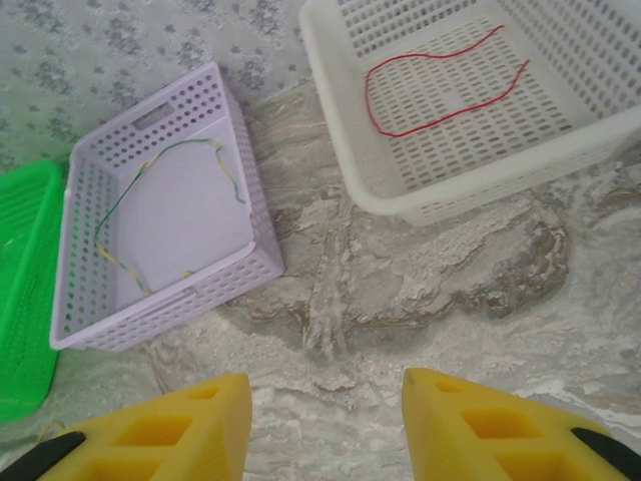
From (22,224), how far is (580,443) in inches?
31.58

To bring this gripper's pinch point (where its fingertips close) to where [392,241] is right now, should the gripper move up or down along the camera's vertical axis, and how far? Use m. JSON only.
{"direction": "up", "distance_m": 0.035}

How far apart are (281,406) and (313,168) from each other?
0.278 m

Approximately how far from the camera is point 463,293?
353mm

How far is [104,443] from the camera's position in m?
0.062

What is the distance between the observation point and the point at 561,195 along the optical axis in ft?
1.183

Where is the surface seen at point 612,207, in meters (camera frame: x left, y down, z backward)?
(-0.254, -0.029, -0.339)

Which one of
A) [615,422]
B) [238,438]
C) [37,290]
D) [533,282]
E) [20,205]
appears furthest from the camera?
[20,205]

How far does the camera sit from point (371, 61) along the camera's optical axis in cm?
53.0

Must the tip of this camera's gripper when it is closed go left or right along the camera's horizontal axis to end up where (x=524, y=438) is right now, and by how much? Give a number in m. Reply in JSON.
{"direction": "right", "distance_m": 0.033}

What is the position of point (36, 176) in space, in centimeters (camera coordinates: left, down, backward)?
(42.5, -9.5, -57.6)

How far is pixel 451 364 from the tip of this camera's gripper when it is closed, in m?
0.270

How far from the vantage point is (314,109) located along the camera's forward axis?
544mm

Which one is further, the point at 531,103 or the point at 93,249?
the point at 93,249

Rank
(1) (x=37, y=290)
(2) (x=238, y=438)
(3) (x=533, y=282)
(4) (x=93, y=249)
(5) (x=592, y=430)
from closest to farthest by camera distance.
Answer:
(5) (x=592, y=430) → (2) (x=238, y=438) → (3) (x=533, y=282) → (1) (x=37, y=290) → (4) (x=93, y=249)

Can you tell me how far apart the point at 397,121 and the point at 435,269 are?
195 millimetres

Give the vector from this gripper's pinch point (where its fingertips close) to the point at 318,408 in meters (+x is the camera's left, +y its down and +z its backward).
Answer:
(0.004, 0.116, -0.261)

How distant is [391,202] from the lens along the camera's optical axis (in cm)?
30.0

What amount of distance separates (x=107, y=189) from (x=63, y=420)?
0.321 metres

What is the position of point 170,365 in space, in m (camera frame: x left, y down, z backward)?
(0.169, 0.139, -0.435)

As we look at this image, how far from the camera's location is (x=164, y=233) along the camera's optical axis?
21.00 inches

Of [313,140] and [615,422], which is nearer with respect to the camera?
[615,422]

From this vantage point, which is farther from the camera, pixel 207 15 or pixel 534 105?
pixel 207 15

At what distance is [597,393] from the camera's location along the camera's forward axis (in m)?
0.284

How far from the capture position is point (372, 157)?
1.317 ft

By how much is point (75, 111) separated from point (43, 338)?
0.320 m

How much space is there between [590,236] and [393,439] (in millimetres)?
241
